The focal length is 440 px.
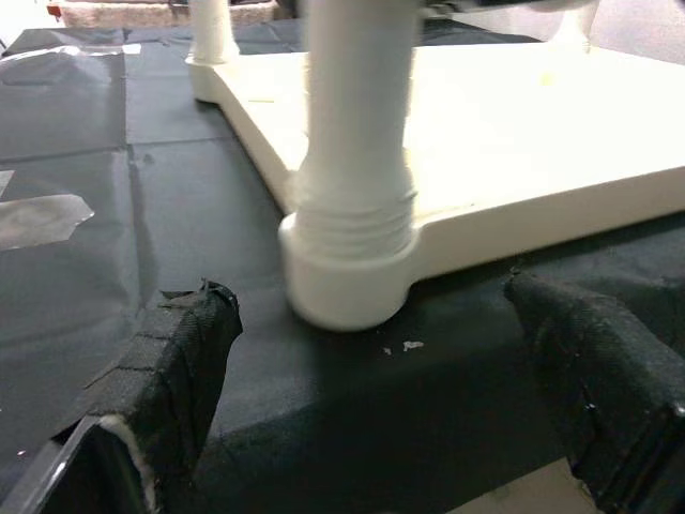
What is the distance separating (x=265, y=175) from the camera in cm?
28.7

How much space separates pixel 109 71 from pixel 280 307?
18.67 inches

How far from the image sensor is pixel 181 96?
1.444 feet

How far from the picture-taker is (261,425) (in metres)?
0.15

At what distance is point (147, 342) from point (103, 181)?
10.30 inches

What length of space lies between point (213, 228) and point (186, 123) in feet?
0.59

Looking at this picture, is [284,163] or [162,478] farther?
[284,163]

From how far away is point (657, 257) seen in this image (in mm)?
232

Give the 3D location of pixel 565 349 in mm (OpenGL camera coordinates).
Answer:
(41, -16, -80)

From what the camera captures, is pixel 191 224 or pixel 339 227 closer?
pixel 339 227

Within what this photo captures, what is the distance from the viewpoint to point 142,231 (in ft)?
0.79

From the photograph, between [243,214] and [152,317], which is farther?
[243,214]

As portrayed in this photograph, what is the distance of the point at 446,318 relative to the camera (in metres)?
0.19

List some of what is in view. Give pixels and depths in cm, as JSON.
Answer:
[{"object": "socket", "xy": [349, 278], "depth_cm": 16.6}]

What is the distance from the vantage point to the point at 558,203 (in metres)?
0.20

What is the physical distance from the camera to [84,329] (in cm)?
18.1

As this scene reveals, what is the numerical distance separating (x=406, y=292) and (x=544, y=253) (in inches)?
3.17

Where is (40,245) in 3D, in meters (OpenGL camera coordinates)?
(-0.160, 0.008, -0.228)
